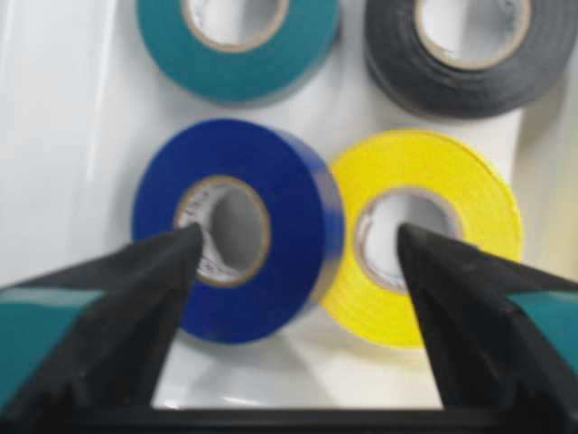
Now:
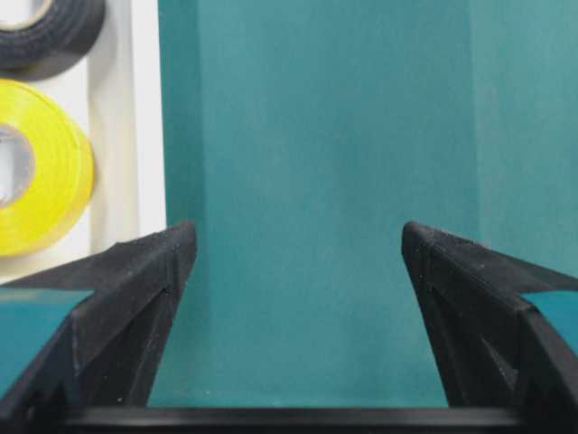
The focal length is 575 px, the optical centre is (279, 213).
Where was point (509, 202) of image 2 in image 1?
out of view
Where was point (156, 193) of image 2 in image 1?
out of view
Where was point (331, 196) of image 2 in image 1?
out of view
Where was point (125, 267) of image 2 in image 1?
on the gripper
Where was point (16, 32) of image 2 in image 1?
[468, 72]
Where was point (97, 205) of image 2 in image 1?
hidden
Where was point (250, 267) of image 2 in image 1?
out of view
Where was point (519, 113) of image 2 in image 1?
out of view
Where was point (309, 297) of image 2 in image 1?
out of view
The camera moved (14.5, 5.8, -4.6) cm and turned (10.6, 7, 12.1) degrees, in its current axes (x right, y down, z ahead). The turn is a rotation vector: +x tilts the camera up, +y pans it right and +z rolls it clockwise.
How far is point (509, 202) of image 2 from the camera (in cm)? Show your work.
Same point in image 1: out of view, so can't triangulate
Depth ≈ 25.9 cm
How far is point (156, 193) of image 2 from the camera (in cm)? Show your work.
Same point in image 1: out of view, so can't triangulate
Depth ≈ 21.9 cm
